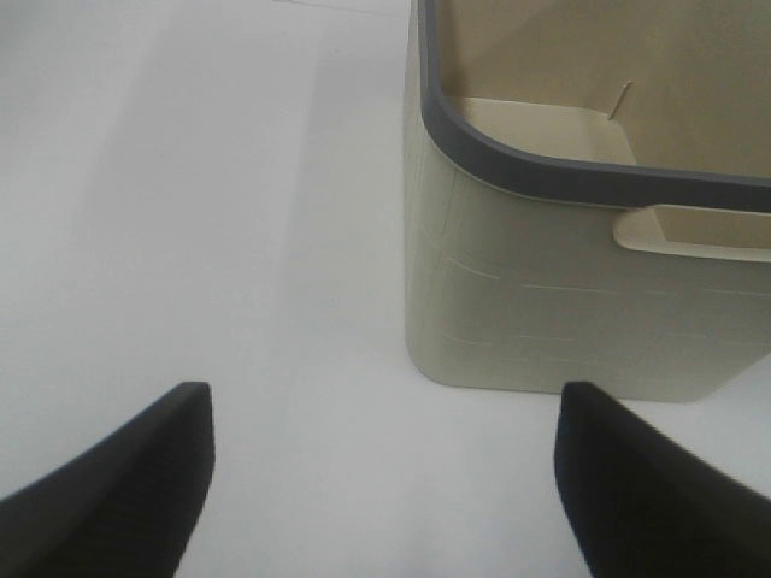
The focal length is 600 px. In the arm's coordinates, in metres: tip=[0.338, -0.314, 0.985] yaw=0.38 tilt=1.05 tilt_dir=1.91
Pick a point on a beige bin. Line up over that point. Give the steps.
Beige bin: at (568, 302)
Where the gripper would land: below the image
Gap right in the image: about 0.105 m
Gap up in the image: about 0.126 m
Image right, in the arm's axes = (cos(yaw), sin(yaw)) = (cos(0.38), sin(0.38)) = (0.929, 0.371)
Image up, in the arm's axes = (-sin(yaw), cos(yaw)) = (-0.371, 0.929)
Move = gap right * image right + gap up * image up = 0.105 * (0.929, 0.371) + 0.126 * (-0.371, 0.929) = (0.051, 0.156) m
Target = tip + move = (0.338, -0.314) + (0.051, 0.156) = (0.389, -0.158) m
Length of the move = sqrt(0.051^2 + 0.156^2) = 0.164 m
Lined up before moving (within 0.02 m)? 0.164 >= 0.02, so no
